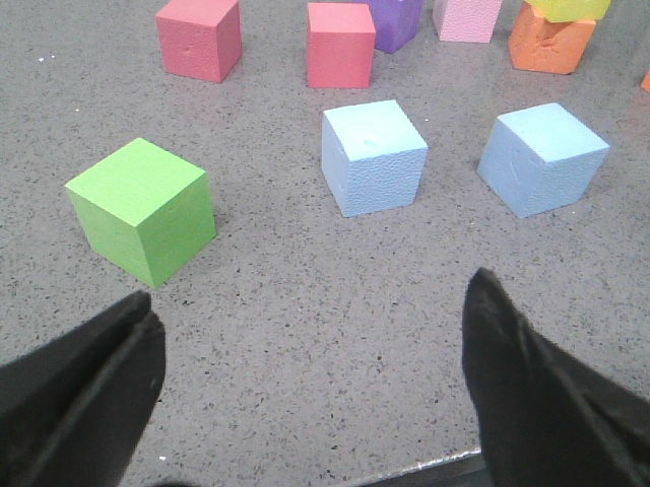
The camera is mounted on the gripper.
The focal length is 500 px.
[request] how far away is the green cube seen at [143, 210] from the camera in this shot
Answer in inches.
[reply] 11.6 in
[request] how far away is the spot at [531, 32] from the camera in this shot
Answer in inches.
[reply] 20.6 in
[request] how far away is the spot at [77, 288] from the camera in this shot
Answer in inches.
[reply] 12.9 in
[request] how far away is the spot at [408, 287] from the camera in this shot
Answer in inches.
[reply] 13.5 in
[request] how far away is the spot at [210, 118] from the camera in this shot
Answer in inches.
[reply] 18.2 in
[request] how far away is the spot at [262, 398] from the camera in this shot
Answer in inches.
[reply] 11.2 in
